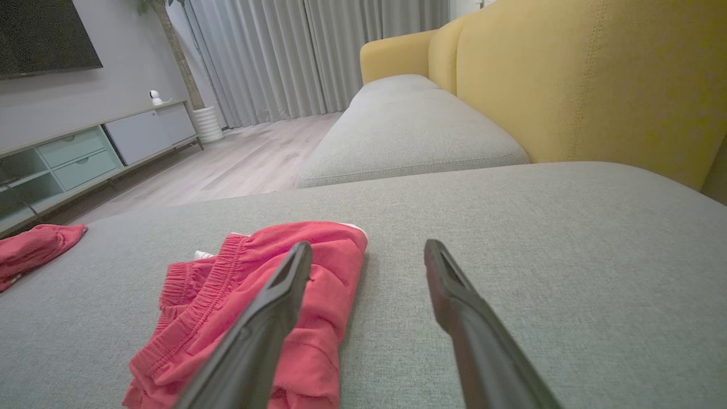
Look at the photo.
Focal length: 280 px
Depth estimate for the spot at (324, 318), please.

19cm

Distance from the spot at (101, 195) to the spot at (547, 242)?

287cm

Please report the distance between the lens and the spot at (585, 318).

19cm

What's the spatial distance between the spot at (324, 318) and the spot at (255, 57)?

416cm

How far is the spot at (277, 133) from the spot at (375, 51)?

132cm

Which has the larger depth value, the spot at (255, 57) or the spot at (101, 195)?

the spot at (255, 57)

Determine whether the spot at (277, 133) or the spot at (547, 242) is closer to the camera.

the spot at (547, 242)

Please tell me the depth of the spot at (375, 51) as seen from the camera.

252cm

